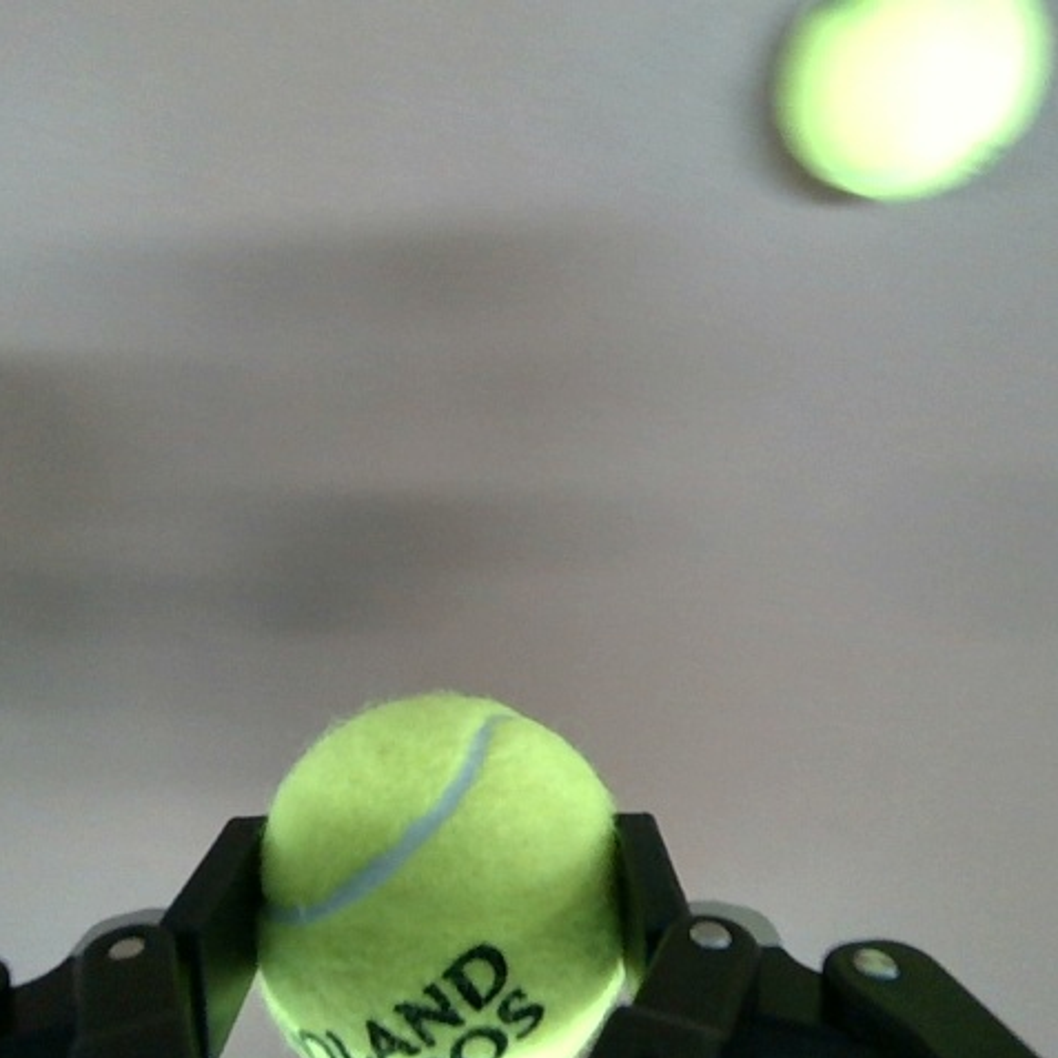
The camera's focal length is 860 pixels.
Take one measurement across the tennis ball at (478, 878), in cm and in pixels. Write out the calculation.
Actual span ~ 5.5 cm
Opposite edges: (262, 878), (613, 878)
Span in the image = 613 - 262 = 351 px
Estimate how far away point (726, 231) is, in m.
0.309
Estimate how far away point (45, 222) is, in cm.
34.1
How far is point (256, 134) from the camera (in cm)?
31.7
